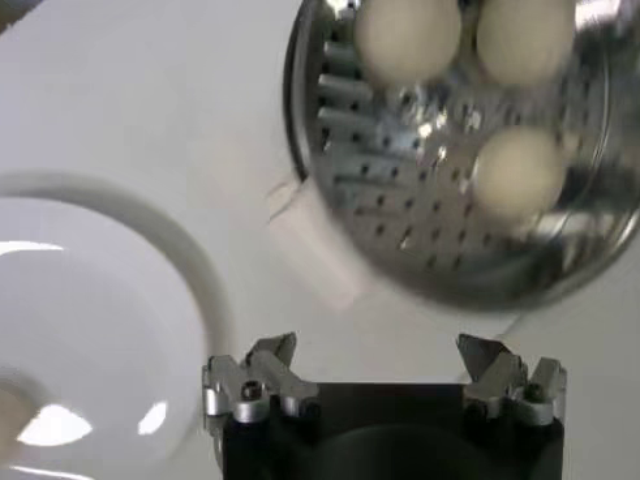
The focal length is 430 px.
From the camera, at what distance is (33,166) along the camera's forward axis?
428mm

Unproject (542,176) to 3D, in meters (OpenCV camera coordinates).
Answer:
(0.170, -0.048, 0.311)

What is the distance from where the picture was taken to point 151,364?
1.551 ft

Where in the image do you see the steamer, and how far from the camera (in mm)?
(588, 222), 330 mm

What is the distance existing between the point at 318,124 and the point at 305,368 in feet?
1.01

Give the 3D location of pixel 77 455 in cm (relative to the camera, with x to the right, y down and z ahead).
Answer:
(-26.1, 23.3, 48.2)

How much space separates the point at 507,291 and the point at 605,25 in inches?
9.16

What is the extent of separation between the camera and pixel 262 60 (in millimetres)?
444

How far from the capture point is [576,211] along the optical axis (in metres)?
0.34

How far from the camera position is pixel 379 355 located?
528 mm

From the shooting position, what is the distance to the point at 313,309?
0.50 m

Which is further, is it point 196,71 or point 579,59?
point 196,71

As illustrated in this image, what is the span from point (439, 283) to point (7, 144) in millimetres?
414

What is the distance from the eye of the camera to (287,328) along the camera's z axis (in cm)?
50.1

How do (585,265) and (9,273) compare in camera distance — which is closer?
(585,265)

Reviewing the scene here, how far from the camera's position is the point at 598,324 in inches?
21.77

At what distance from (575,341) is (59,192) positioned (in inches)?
25.15

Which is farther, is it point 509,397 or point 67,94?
point 67,94

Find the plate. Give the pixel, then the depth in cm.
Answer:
[93, 300], 45.4 cm
